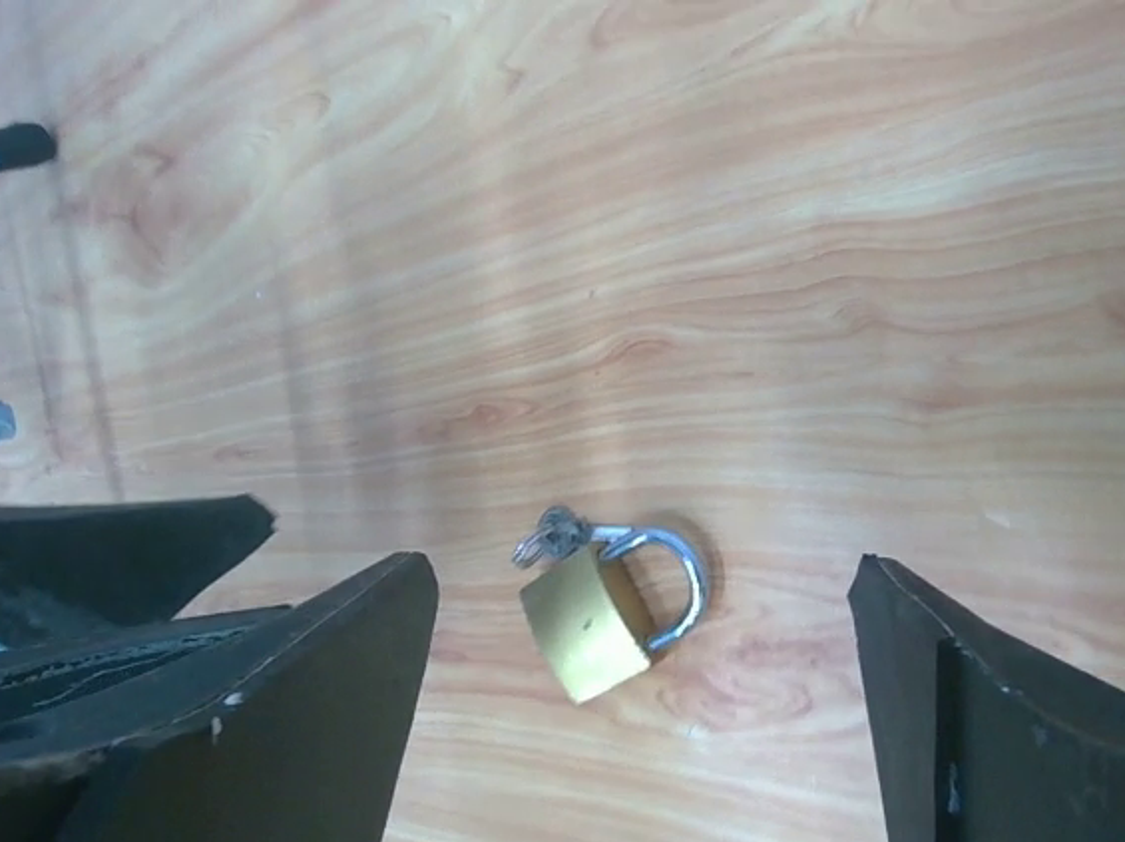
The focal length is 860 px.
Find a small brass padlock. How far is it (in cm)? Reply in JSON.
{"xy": [584, 606], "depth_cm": 23.0}
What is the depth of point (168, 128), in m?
0.345
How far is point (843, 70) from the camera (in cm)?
18.2
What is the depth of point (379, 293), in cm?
28.1
